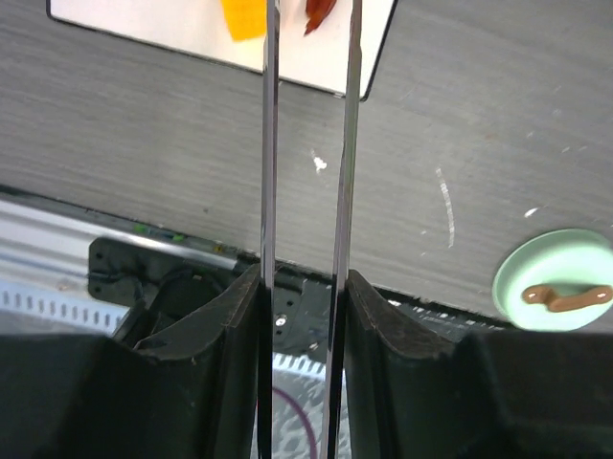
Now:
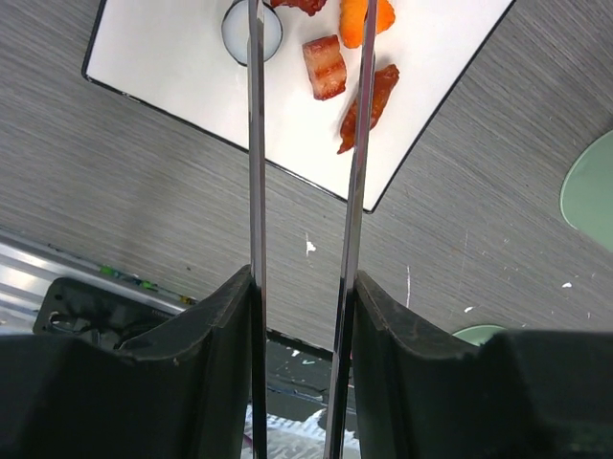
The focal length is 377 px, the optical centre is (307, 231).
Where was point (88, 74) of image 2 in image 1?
[53, 14]
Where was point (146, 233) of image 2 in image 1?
[157, 179]
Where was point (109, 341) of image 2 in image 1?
[150, 293]
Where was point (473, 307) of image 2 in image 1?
[536, 208]
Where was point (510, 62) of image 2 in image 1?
out of view
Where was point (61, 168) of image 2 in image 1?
[71, 127]
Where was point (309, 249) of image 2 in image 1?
[319, 166]
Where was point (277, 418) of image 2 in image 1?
hidden
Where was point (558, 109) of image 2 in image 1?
out of view
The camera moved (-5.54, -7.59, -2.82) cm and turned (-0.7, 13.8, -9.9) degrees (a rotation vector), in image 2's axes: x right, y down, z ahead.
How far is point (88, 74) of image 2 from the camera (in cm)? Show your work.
Match in image 1: (53, 14)
Lens distortion: small
Without the rotation = (53, 14) rotated by (0.7, -13.8, 9.9) degrees = (-54, -99)
Shift in y = -99 - 74 = -173 px
Pixels from centre = -99 - 231 = -330 px
Depth = (focal length × move down - pixels from centre × move ahead) / shift = (377 × (-7.59) - (-330) × (-2.82)) / (-173) = (-2861.43 - 930.6) / (-173) = -3792.03 / (-173) = 21.9 cm
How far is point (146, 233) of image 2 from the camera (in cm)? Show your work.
Match in image 1: (157, 179)
Lens distortion: small
Without the rotation = (157, 179) rotated by (0.7, -13.8, 9.9) degrees = (52, 130)
Shift in y = 130 - 233 = -103 px
Pixels from centre = 130 - 231 = -101 px
Depth = (focal length × move down - pixels from centre × move ahead) / shift = (377 × (-7.59) - (-101) × (-2.82)) / (-103) = (-2861.43 - 284.82) / (-103) = -3146.25 / (-103) = 30.5 cm
